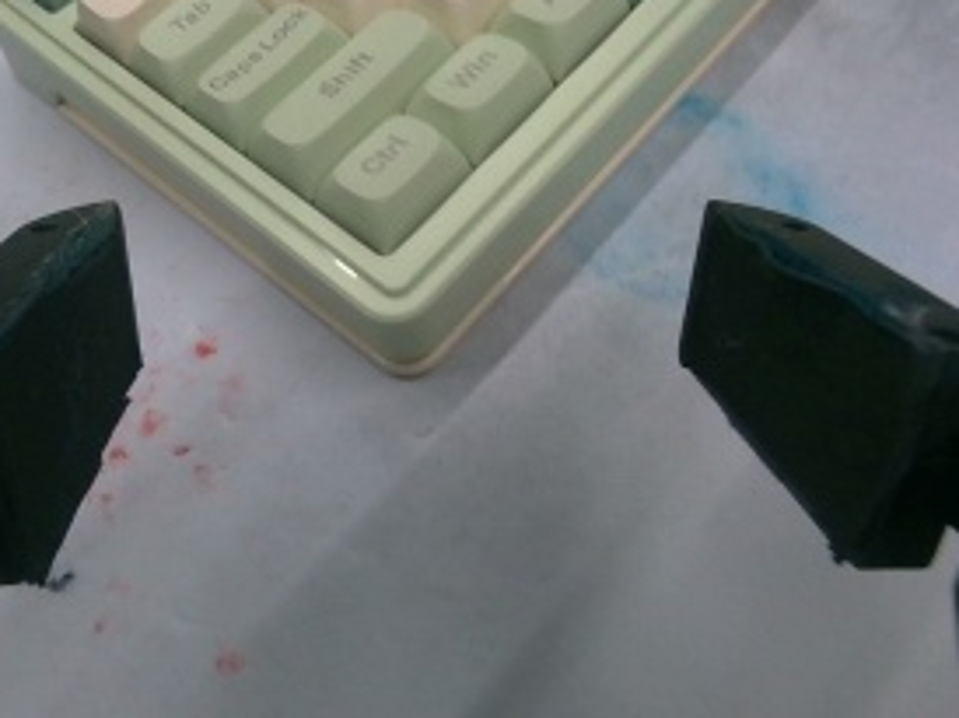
Query: Check whether the width of the Ctrl key at column 400, row 173 is under 1 cm.
A. Yes
B. No
Result: B
Query: What is the Euclidean distance between the keyboard at column 379, row 61 and the Ctrl key at column 400, row 173?
A. 2.6 cm
B. 0.8 cm
C. 1.5 cm
Result: A
Query: Say the depth of the Ctrl key at column 400, row 173.
A. 79.3 cm
B. 43.1 cm
C. 23.4 cm
D. 12.7 cm
Result: D
Query: Can you tell how far the keyboard is from the camera?
A. 63.4 cm
B. 14.0 cm
C. 29.8 cm
Result: B
